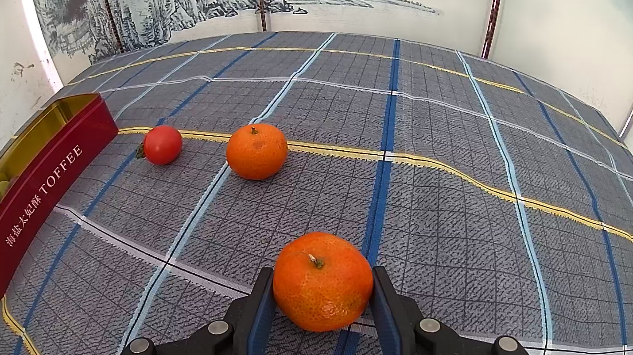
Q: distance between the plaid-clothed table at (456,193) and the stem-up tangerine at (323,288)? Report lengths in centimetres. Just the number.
11.5
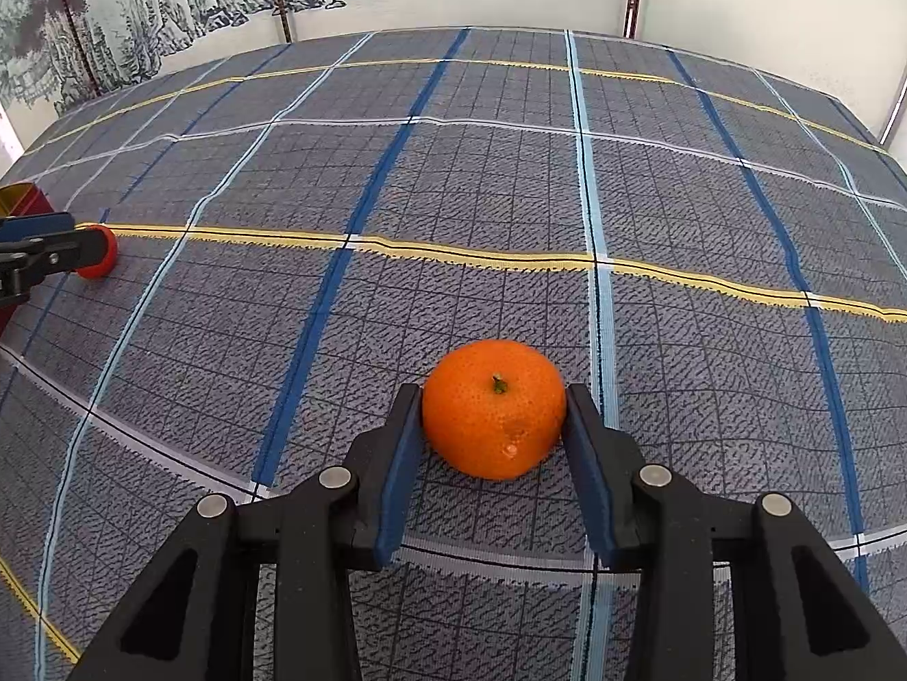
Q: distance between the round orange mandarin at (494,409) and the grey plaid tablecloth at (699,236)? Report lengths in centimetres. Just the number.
13.4
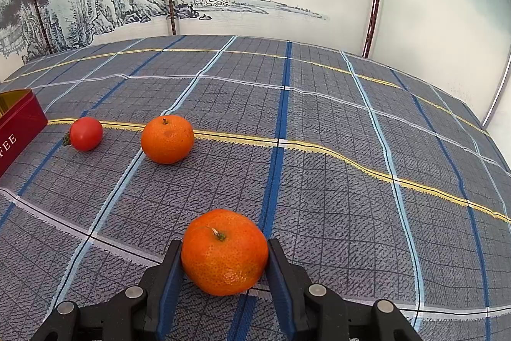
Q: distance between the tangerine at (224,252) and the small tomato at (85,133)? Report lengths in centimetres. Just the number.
15.7
